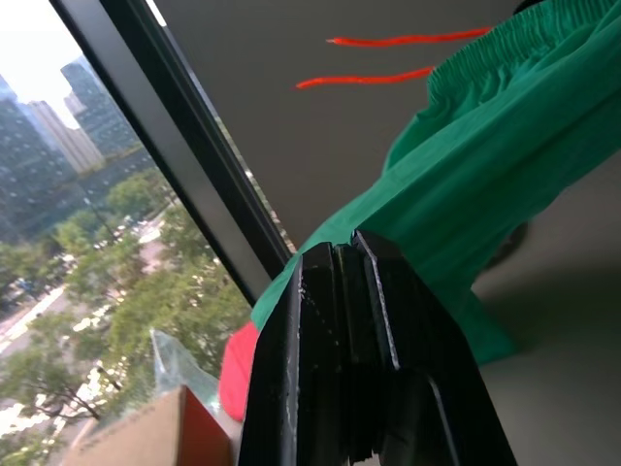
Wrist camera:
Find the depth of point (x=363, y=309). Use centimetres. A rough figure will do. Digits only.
7

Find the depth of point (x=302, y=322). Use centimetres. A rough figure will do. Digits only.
6

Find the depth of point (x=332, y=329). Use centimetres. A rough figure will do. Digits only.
6

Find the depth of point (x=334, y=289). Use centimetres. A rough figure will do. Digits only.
7

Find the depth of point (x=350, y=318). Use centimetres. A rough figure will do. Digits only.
7

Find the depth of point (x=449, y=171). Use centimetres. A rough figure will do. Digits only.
12

